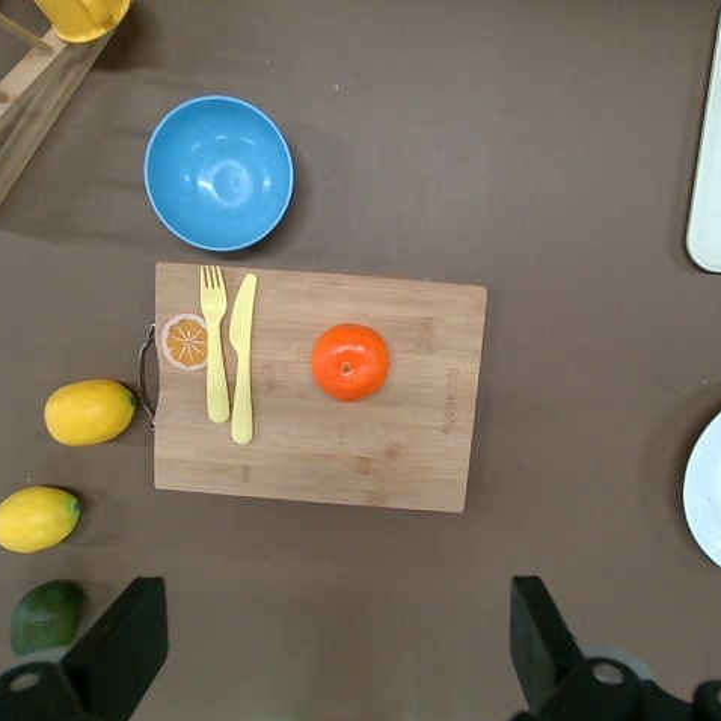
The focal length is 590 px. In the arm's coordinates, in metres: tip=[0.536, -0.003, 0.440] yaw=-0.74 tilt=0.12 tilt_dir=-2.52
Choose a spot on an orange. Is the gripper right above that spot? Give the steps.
Orange: at (350, 353)
Where the gripper would land: (376, 350)
Offset right in the picture ≈ -0.023 m
Offset up in the picture ≈ -0.001 m
Picture right, in the arm's axes = (cos(yaw), sin(yaw)) = (cos(-0.74), sin(-0.74)) = (0.738, -0.674)
Picture up, in the arm's axes = (-sin(yaw), cos(yaw)) = (0.674, 0.738)
Move = offset right · picture right + offset up · picture up = -0.023 · (0.738, -0.674) + (-0.001) · (0.674, 0.738) = (-0.018, 0.015) m
Target = tip + move = (0.536, -0.003) + (-0.018, 0.015) = (0.518, 0.012) m
Length of the move = √((-0.018)² + 0.015²) = 0.023 m
Lined up (within 0.02 m)? 0.023 ≥ 0.02, so no
